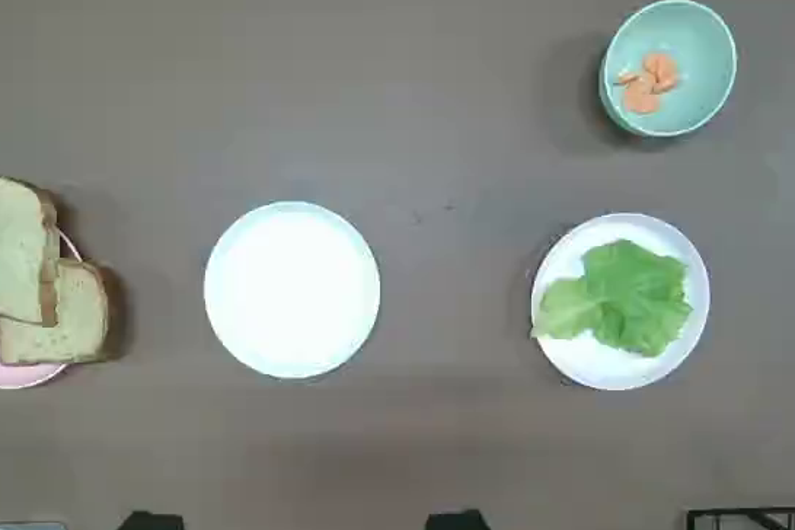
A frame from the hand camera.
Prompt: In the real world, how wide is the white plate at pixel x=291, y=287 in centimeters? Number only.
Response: 18.4

